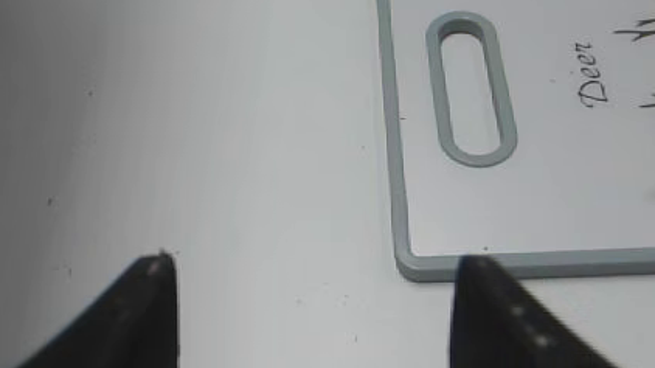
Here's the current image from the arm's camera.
Query: How much further along its pointing direction must the tool tip go to reach the level of the cutting board at 542,260? Use a full sentence.
Result: The forward distance from the fingertips along the approach axis to the cutting board at 542,260 is 20.1 cm.
Query: Relative to my fingertips, how far to the side is the cutting board at 542,260? Use a full sentence.
Result: The lateral offset of the cutting board at 542,260 from the gripper fingertips is 10.9 cm right.
